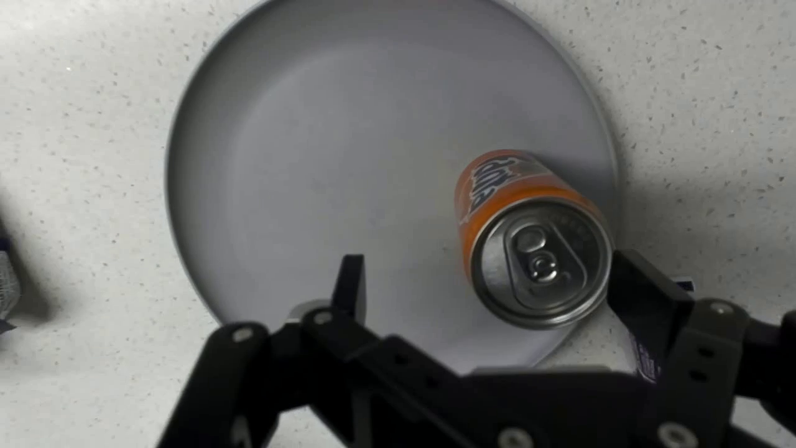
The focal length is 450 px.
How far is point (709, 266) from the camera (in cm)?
27.0
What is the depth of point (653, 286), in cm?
13.1
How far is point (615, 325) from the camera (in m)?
0.289
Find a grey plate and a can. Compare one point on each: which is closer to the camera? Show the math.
Grey plate: at (352, 94), depth ≈ 25.9 cm
Can: at (537, 243), depth ≈ 16.7 cm
Depths: 16.7 < 25.9
Closer: can
